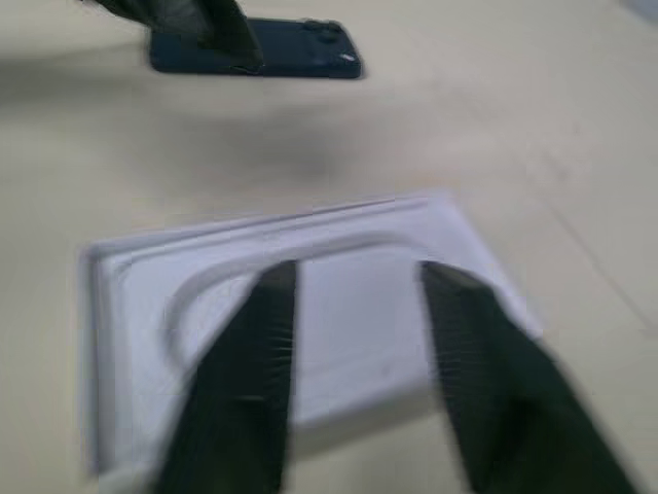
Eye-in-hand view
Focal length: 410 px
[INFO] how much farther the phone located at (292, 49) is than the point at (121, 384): 17 centimeters
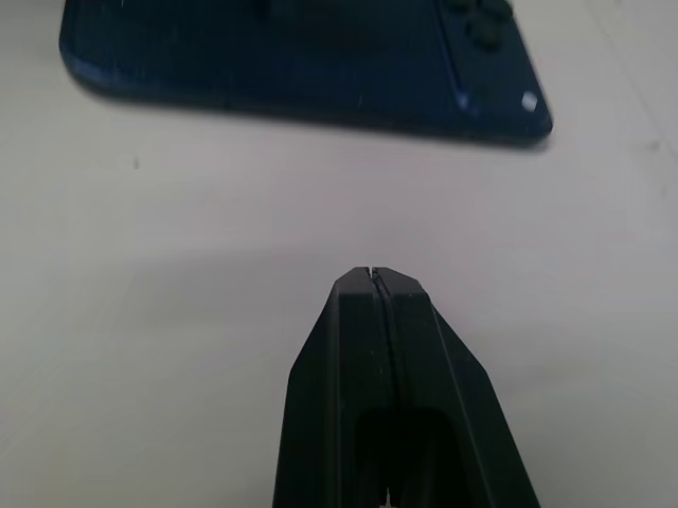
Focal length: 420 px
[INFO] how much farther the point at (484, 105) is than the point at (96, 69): 4 centimeters
